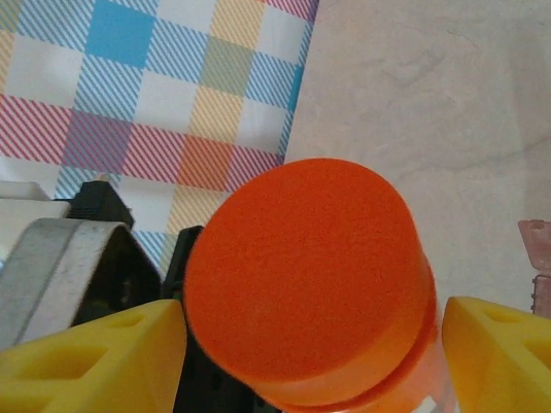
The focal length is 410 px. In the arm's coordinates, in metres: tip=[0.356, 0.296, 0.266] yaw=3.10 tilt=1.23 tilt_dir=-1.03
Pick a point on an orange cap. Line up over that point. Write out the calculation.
Orange cap: at (308, 289)
Going straight down, the gripper lands at: (311, 319)
Gap right in the picture: about 0.017 m
Gap up in the picture: about 0.004 m
Picture right, in the arm's axes = (cos(yaw), sin(yaw)) = (cos(3.10), sin(3.10)) = (-0.999, 0.042)
Picture up, in the arm's axes = (-sin(yaw), cos(yaw)) = (-0.042, -0.999)
Move = gap right * picture right + gap up * picture up = 0.017 * (-0.999, 0.042) + 0.004 * (-0.042, -0.999) = (-0.017, -0.003) m
Goal = tip + move = (0.356, 0.296) + (-0.017, -0.003) = (0.339, 0.293) m
Distance to move = sqrt((-0.017)^2 + (-0.003)^2) = 0.017 m
Lined up before moving (within 0.02 m)? 0.017 < 0.02, so yes
